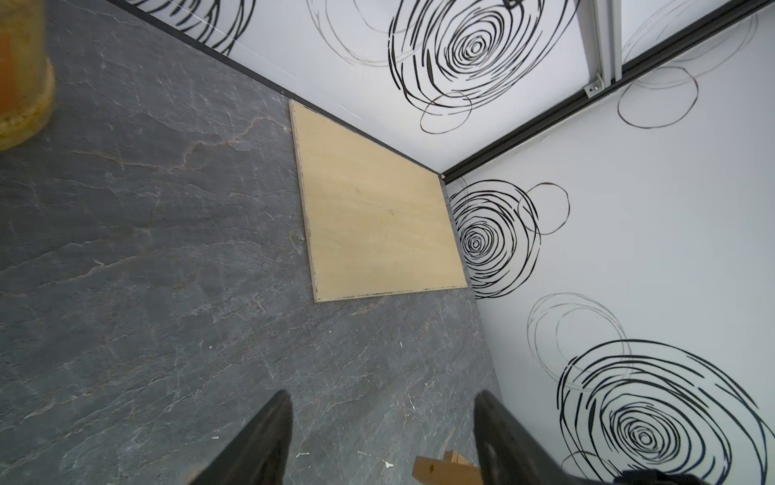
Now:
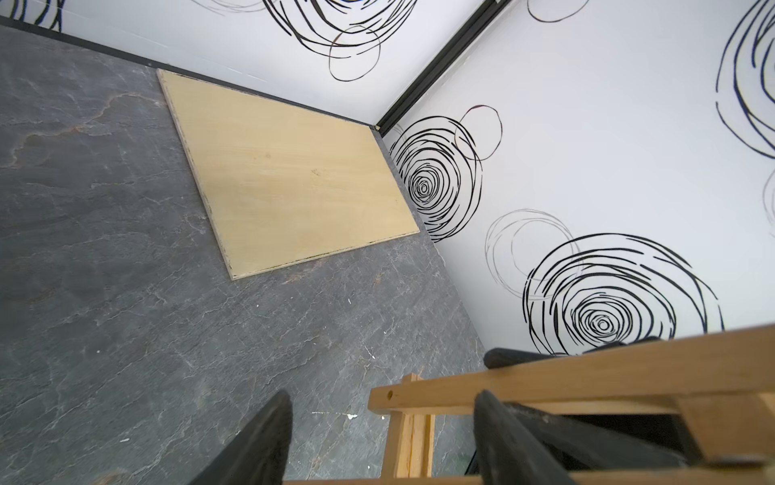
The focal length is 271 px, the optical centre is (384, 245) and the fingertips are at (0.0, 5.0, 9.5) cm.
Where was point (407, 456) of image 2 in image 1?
out of view
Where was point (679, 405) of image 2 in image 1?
out of view
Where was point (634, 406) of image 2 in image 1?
out of view
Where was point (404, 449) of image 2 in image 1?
out of view
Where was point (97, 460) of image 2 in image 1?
[193, 452]
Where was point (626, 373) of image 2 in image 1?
out of view
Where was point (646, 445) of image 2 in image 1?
out of view
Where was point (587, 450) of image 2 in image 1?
out of view
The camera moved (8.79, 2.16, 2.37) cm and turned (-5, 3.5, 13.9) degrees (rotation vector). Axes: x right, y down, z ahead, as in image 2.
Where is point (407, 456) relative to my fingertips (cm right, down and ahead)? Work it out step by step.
Same point in image 1: out of view, so can't triangulate
Depth by eye ≈ 20.6 cm
Right of the camera ≈ 1.7 cm
Down from the camera ≈ 15.0 cm
Offset = (right, down, depth) - fingertips = (1.7, 15.0, 20.6) - (0.0, 5.0, 9.5) = (1.7, 10.0, 11.1) cm
Would closing now pinch that exact spot? no
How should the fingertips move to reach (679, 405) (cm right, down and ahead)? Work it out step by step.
Same point in image 1: out of view, so can't triangulate
Depth by eye ≈ 9.0 cm
Right of the camera ≈ 9.8 cm
Down from the camera ≈ 5.0 cm
Offset = (right, down, depth) - fingertips = (9.8, 5.0, 9.0) - (0.0, 5.0, 9.5) = (9.8, 0.0, -0.5) cm
Would closing now pinch that exact spot? no
